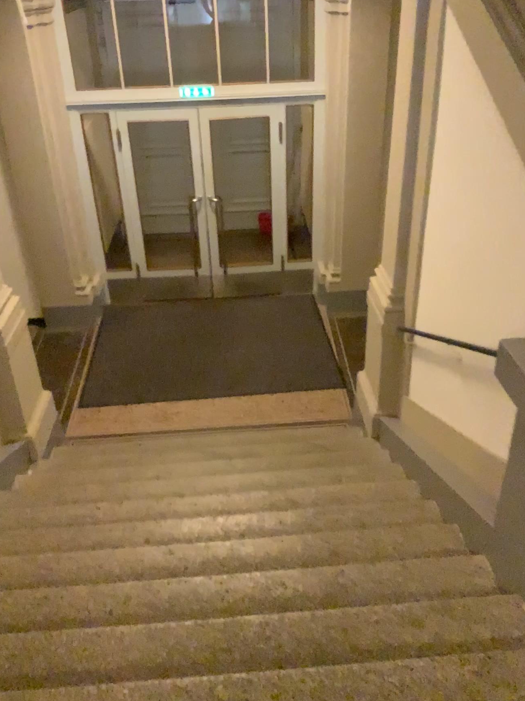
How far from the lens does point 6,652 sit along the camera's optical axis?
241cm

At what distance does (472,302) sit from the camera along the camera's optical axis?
3.31 m

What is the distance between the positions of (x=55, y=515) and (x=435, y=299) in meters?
2.51

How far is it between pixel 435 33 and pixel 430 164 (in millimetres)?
693

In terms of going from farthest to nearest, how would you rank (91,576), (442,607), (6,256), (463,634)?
(6,256) > (91,576) > (442,607) > (463,634)

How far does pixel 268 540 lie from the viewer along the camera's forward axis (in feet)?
10.7

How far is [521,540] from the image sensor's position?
2.46m

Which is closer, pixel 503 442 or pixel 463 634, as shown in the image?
pixel 463 634

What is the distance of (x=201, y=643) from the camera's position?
239 centimetres

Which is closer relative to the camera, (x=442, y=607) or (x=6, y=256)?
(x=442, y=607)

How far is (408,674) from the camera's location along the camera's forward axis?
2135mm

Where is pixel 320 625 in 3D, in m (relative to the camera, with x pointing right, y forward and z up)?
(0.22, 2.45, -1.02)

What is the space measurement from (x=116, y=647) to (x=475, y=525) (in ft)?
5.34

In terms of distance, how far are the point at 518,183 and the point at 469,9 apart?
0.98 m

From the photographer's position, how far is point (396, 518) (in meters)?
3.39

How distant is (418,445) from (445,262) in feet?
4.18

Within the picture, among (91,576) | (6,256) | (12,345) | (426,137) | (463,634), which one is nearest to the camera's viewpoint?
(463,634)

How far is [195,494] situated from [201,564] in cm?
98

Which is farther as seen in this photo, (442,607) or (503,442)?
(503,442)

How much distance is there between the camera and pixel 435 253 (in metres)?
3.76

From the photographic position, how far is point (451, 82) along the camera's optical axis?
129 inches

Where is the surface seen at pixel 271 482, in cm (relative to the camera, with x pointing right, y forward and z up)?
(6, 416, -84)

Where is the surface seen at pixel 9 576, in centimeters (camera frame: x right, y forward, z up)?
(-115, 300, -103)
